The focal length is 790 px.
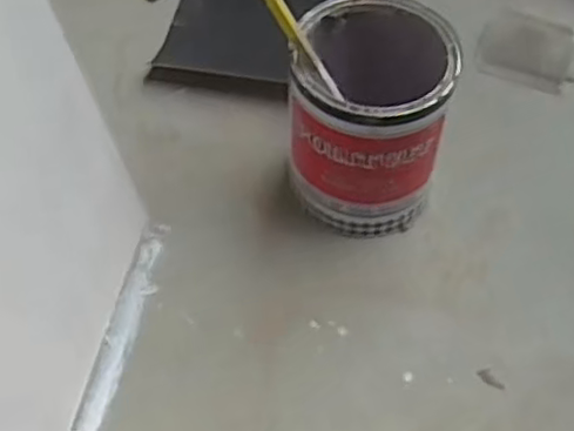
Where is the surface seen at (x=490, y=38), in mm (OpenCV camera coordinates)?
(258, -225, 984)

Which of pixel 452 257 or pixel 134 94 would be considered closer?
pixel 452 257

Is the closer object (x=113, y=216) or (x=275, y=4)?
(x=275, y=4)

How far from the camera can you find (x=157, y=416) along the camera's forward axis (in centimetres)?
74.9

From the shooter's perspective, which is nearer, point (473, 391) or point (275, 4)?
point (275, 4)

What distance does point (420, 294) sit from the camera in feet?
2.682

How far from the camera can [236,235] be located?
847 millimetres

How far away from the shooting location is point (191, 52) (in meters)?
0.974

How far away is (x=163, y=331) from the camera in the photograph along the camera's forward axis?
79.1 cm

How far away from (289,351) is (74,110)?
306mm

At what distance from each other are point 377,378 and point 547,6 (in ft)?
1.923

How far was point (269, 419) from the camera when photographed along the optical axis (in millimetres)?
748

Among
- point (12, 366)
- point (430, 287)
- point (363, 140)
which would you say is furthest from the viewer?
point (430, 287)

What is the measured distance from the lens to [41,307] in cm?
67.5

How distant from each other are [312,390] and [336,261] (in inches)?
5.77

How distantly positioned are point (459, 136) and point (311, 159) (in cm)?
23.6

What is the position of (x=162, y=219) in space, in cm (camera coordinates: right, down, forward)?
(-13.5, 0.4, 86.0)

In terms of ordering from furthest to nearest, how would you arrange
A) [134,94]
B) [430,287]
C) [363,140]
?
[134,94], [430,287], [363,140]

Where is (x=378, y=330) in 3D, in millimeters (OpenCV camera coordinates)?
(91, 114, 785)

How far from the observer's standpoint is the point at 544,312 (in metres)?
0.780

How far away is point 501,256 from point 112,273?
399 mm

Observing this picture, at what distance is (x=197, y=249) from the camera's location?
83.8 cm

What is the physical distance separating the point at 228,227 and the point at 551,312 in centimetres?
34.4
